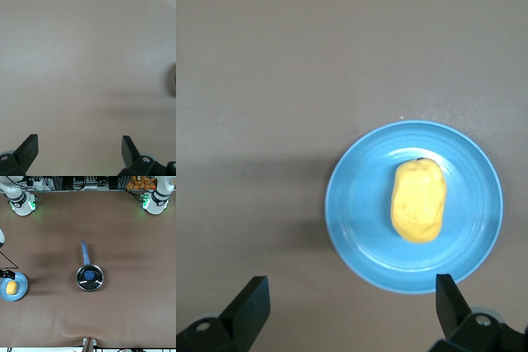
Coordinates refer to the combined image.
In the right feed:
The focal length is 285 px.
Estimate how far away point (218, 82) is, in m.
0.33
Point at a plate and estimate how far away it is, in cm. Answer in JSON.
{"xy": [356, 213], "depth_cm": 33.2}
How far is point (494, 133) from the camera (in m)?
0.32
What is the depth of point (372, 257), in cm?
33.7
